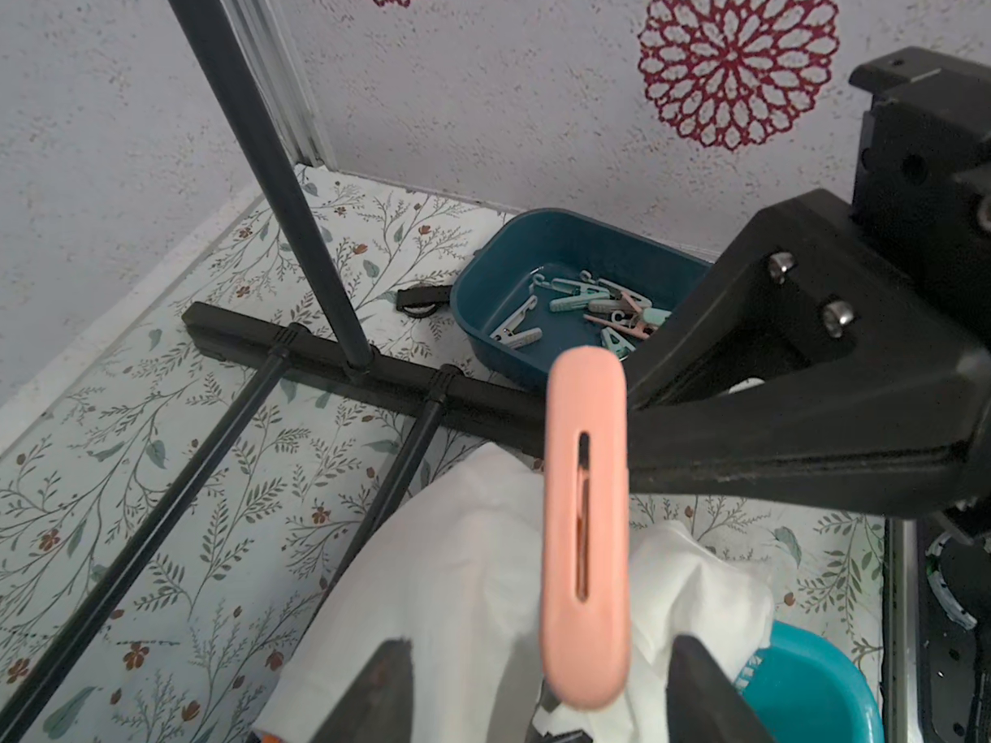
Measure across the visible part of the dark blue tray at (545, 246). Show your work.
Actual size ≈ 17.8 cm
Edges: (488, 367), (627, 231)
Size in the image = √((627 − 488)² + (367 − 231)²) = 194 px
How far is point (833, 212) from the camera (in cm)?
12.9
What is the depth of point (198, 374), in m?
0.513
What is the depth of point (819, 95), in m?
0.482
